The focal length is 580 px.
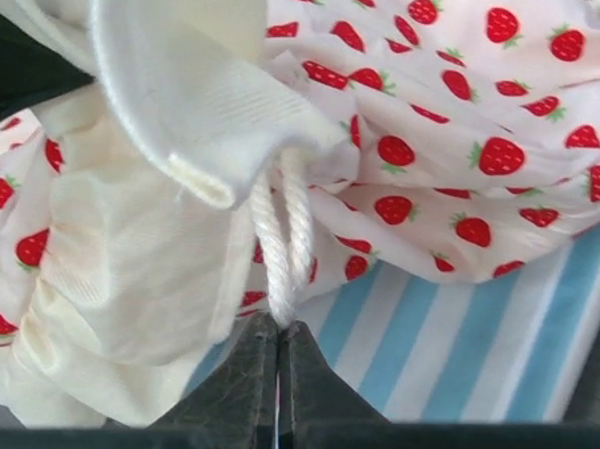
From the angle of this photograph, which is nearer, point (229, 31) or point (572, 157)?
point (229, 31)

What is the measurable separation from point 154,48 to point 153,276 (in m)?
0.09

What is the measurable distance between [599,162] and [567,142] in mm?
17

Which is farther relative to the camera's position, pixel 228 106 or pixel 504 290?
pixel 504 290

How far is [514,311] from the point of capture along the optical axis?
0.966 ft

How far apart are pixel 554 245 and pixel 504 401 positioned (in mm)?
80

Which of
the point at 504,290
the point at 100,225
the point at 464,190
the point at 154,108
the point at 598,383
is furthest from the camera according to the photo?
the point at 598,383

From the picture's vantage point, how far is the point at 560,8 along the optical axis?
281mm

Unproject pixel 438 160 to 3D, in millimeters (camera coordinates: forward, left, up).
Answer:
(218, -52, 24)

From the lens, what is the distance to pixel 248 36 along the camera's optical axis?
0.468 ft

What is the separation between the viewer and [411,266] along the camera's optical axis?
250mm

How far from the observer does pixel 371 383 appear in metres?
0.31

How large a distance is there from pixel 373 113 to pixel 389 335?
0.501 ft

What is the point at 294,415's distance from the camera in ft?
0.27

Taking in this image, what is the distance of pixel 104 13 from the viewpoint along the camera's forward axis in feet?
0.36

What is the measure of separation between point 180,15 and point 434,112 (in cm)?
11.9

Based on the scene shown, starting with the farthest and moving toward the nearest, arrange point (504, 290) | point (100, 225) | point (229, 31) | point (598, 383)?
1. point (598, 383)
2. point (504, 290)
3. point (100, 225)
4. point (229, 31)

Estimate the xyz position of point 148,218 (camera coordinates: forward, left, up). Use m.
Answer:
(0.181, 0.048, 0.002)

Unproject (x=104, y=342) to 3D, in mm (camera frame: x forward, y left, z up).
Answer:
(199, 69, -41)

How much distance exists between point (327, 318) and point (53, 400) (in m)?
0.16

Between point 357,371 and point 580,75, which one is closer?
point 580,75

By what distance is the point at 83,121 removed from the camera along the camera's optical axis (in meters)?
0.17

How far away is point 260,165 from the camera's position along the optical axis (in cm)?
12.1
